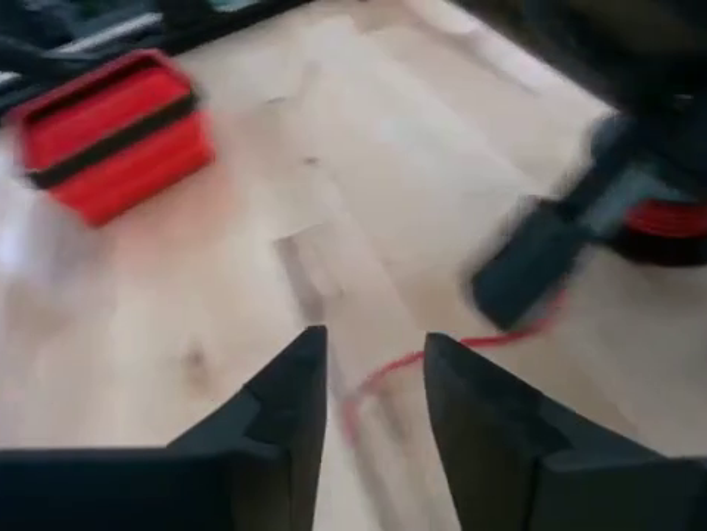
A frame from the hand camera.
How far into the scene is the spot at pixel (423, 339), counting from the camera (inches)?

7.6

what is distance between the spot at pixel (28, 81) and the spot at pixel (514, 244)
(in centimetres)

53.1

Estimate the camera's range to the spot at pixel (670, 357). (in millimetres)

167

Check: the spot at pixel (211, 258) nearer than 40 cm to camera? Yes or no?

yes

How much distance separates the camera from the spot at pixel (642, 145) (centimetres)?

12.1

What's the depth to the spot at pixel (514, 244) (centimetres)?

12.6

